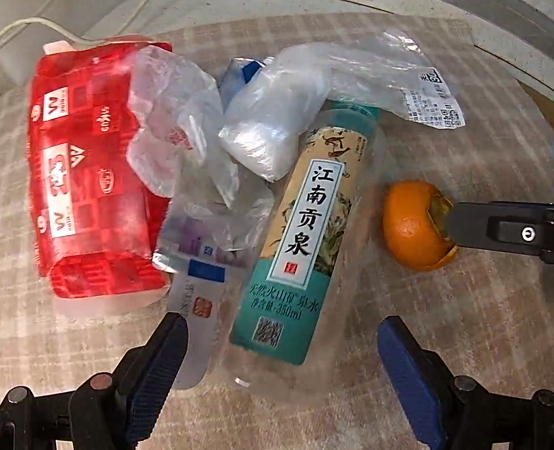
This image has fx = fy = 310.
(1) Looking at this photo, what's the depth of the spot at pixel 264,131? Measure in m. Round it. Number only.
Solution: 0.16
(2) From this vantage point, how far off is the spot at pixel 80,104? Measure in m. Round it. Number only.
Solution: 0.15
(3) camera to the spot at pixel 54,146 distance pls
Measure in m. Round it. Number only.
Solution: 0.15
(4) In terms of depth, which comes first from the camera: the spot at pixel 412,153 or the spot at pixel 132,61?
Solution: spot at pixel 132,61
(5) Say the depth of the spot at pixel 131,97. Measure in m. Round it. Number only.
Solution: 0.14
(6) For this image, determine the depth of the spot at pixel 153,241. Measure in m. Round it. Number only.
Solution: 0.16
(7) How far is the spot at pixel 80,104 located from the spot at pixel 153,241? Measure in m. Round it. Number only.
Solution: 0.09
